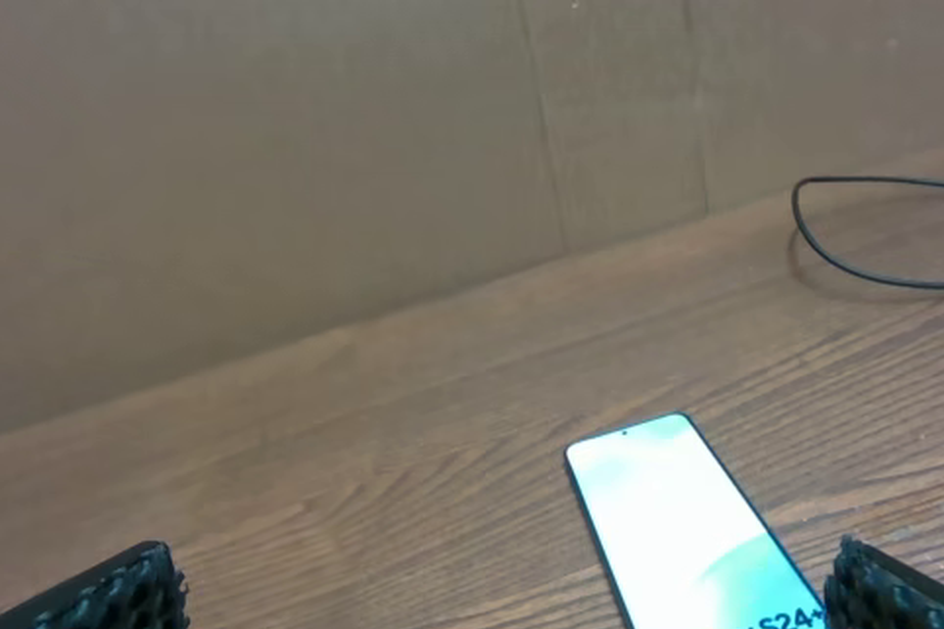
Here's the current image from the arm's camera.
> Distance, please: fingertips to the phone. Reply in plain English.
From the fingertips, the distance to the phone comes to 20.5 cm.
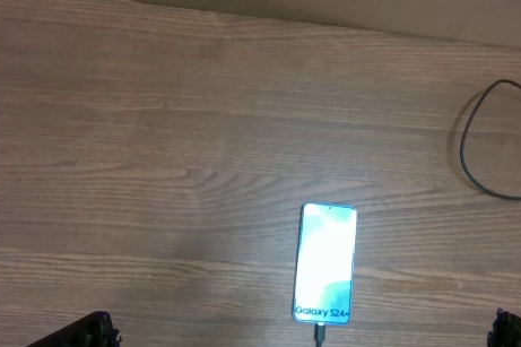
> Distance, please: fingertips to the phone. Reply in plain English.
From the fingertips, the distance to the phone comes to 40.6 cm.
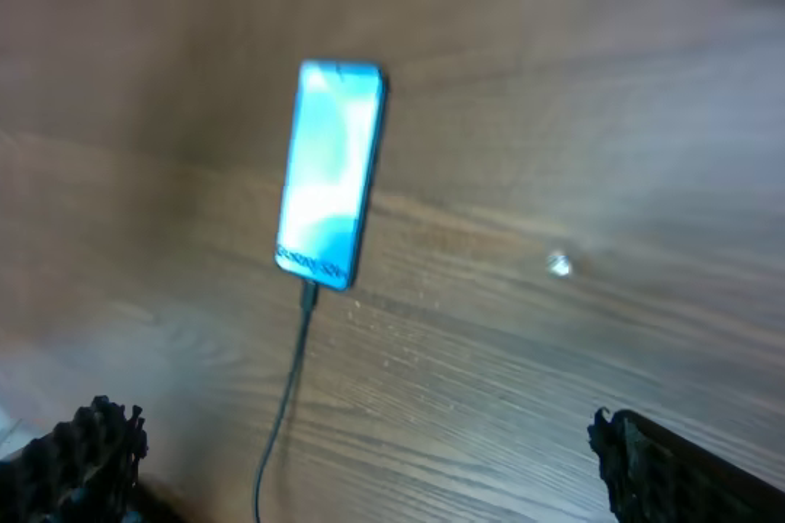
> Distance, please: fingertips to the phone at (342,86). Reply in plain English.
From the fingertips, the distance to the phone comes to 29.1 cm.
